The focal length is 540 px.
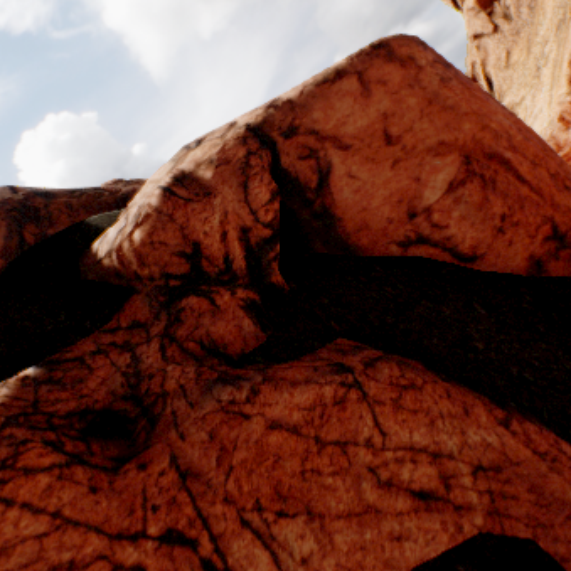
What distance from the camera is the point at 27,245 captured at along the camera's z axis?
7.95 metres

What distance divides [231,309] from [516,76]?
110ft

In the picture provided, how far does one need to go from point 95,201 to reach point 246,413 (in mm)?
6097

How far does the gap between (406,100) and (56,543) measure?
6.40 m

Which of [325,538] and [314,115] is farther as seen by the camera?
[314,115]

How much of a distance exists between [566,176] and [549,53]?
2690 cm

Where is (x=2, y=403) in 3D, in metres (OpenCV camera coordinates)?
(-2.39, 0.98, 4.53)

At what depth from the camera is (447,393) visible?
5233 millimetres

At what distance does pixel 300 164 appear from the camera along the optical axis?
7004 millimetres

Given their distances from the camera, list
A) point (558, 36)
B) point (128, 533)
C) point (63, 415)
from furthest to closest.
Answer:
point (558, 36) > point (63, 415) > point (128, 533)

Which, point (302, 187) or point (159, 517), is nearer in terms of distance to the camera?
point (159, 517)

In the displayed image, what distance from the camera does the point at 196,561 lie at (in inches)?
161

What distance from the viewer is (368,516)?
14.9 feet

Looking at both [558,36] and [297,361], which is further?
[558,36]

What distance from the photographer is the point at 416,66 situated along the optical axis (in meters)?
7.49

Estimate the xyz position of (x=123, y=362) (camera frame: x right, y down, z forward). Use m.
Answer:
(-1.62, 0.75, 5.39)

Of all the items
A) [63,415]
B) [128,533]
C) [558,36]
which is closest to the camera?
[128,533]

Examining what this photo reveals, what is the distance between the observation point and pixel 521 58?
107ft

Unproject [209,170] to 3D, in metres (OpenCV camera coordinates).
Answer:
(-0.96, -1.46, 6.64)

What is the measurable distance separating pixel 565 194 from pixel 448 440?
4.14 metres

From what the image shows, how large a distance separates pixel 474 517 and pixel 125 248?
14.6 ft

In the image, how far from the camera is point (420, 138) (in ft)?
23.0

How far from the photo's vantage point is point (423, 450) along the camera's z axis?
4870 millimetres
